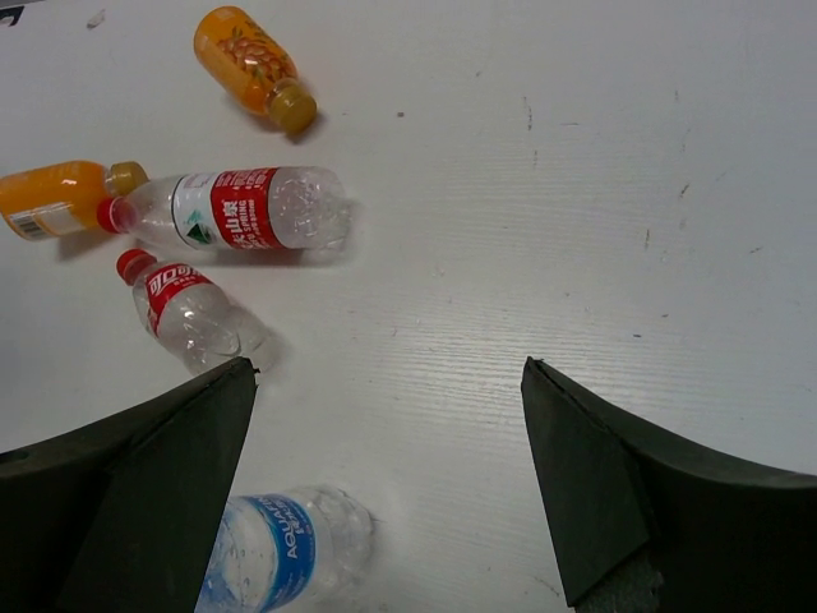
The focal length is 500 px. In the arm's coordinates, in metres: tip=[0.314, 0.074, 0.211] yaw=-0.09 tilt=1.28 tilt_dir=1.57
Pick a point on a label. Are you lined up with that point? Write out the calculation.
Label: pixel (220, 207)
Spot straight below the gripper: (488, 447)
Gap right in the picture ≈ -0.184 m
Gap up in the picture ≈ 0.175 m
Picture right, in the arm's axes = (cos(yaw), sin(yaw)) = (cos(-0.09), sin(-0.09)) = (0.996, -0.090)
Picture up, in the arm's axes = (-sin(yaw), cos(yaw)) = (0.090, 0.996)
Move = gap right × picture right + gap up × picture up = -0.184 × (0.996, -0.090) + 0.175 × (0.090, 0.996) = (-0.168, 0.191) m
Goal = tip + move = (0.314, 0.074) + (-0.168, 0.191) = (0.146, 0.265) m
Distance to move = √((-0.168)² + 0.191²) = 0.254 m
Lined up (within 0.02 m)? 0.254 ≥ 0.02, so no
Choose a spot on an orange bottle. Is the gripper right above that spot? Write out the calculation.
Orange bottle: pixel (236, 51)
Spot straight below the gripper: (488, 447)
Gap right in the picture ≈ -0.186 m
Gap up in the picture ≈ 0.326 m
Picture right, in the arm's axes = (cos(yaw), sin(yaw)) = (cos(-0.09), sin(-0.09)) = (0.996, -0.090)
Picture up, in the arm's axes = (-sin(yaw), cos(yaw)) = (0.090, 0.996)
Move = gap right × picture right + gap up × picture up = -0.186 × (0.996, -0.090) + 0.326 × (0.090, 0.996) = (-0.156, 0.341) m
Goal = tip + move = (0.314, 0.074) + (-0.156, 0.341) = (0.158, 0.415) m
Distance to move = √((-0.156)² + 0.341²) = 0.375 m
Lined up (within 0.02 m)? 0.375 ≥ 0.02, so no
